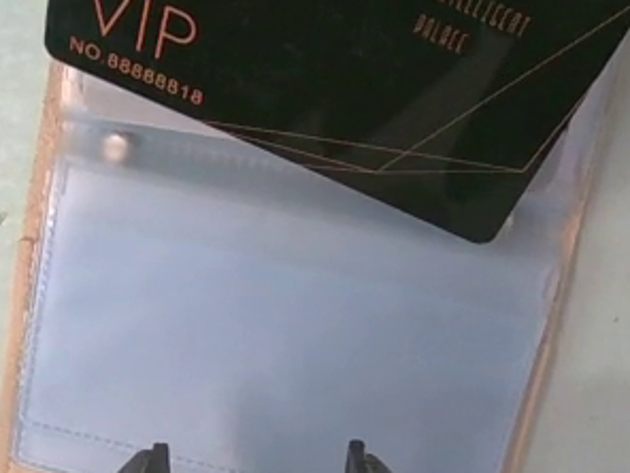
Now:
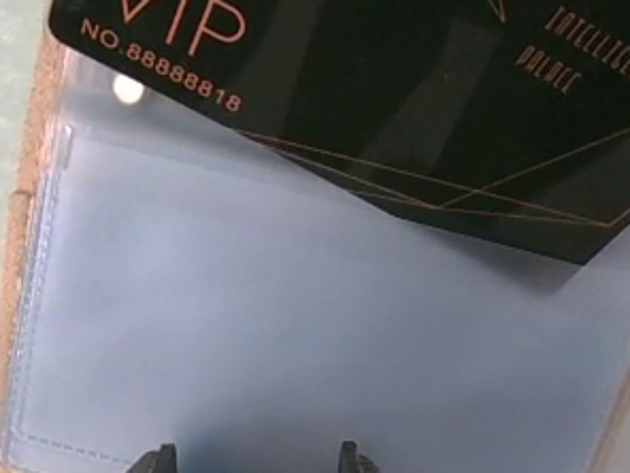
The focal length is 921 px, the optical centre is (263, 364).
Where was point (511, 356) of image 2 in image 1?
[437, 353]
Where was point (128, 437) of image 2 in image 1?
[120, 448]
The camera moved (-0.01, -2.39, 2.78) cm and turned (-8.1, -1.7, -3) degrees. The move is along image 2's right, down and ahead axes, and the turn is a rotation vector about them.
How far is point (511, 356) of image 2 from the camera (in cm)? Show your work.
Same point in image 1: (437, 353)
Lens distortion: small
Without the rotation = (437, 353) rotated by (8.1, 1.7, 3) degrees = (471, 231)
Shift in y = 231 - 356 = -125 px
Pixels from centre = 231 - 364 = -133 px
Depth = (focal length · move down - pixels from centre · move ahead) / shift = (921 · (-2.39) - (-133) · 2.78) / (-125) = (-2201.19 - (-369.74)) / (-125) = -1831.45 / (-125) = 14.7 cm
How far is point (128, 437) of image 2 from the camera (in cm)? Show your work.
Same point in image 1: (120, 448)
Lens distortion: small
Without the rotation = (120, 448) rotated by (8.1, 1.7, 3) degrees = (147, 311)
Shift in y = 311 - 437 = -126 px
Pixels from centre = 311 - 364 = -53 px
Depth = (focal length · move down - pixels from centre · move ahead) / shift = (921 · (-2.39) - (-53) · 2.78) / (-126) = (-2201.19 - (-147.34)) / (-126) = -2053.85 / (-126) = 16.3 cm
